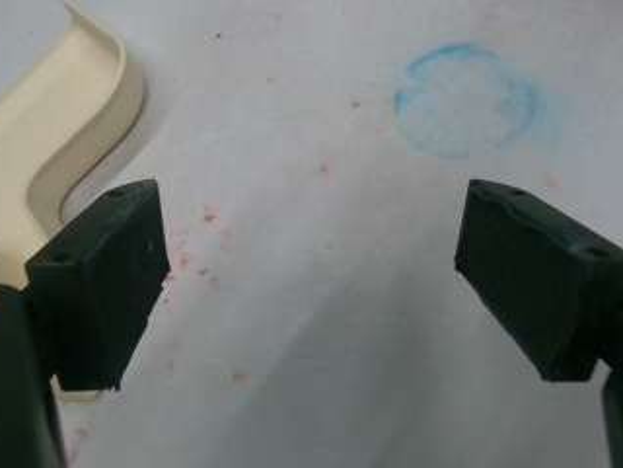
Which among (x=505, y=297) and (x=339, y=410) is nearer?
(x=505, y=297)

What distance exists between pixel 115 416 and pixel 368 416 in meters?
0.081

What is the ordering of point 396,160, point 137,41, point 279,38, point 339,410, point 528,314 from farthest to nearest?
1. point 137,41
2. point 279,38
3. point 396,160
4. point 339,410
5. point 528,314

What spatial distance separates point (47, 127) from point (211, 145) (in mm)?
97

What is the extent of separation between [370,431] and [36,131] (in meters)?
0.206

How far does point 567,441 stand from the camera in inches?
4.05

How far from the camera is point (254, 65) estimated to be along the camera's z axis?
183mm

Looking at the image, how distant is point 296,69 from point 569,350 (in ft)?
0.468

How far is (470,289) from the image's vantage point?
4.82 inches

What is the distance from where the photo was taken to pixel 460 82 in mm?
151

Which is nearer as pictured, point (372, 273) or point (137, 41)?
point (372, 273)

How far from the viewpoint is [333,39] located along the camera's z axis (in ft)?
0.578

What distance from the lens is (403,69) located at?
0.160 m

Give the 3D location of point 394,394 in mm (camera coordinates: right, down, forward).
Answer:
(22, 44, 116)

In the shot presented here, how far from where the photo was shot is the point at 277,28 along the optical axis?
18.8 centimetres

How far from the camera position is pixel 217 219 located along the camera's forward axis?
0.155 metres

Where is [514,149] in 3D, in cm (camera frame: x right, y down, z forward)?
(6.4, -2.7, 13.6)

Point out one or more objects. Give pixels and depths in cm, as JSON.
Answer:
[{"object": "faint blue circle", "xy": [464, 98], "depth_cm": 14.9}]
